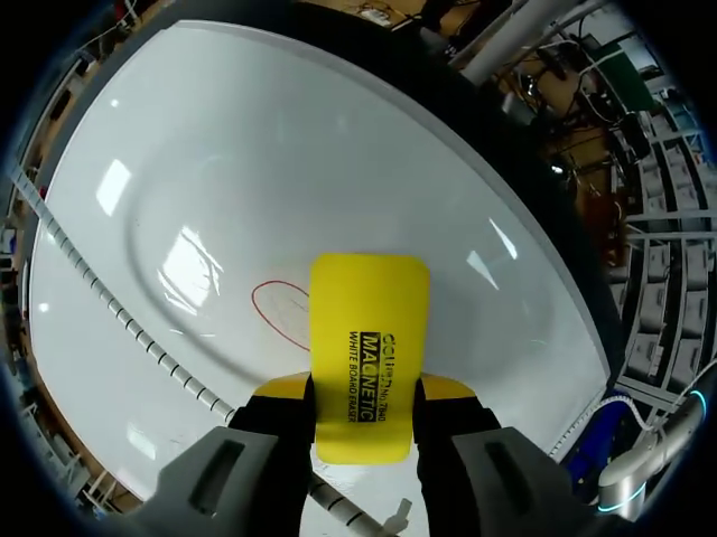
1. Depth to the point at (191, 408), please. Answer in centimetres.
11.0 centimetres
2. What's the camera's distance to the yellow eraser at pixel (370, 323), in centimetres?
8.8 centimetres
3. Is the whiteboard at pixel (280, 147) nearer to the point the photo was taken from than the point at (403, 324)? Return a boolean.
false
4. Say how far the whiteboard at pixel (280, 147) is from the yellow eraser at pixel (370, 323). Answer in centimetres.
11.0 centimetres
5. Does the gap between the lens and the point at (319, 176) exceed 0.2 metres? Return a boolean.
false
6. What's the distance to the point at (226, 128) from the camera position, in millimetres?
109 millimetres
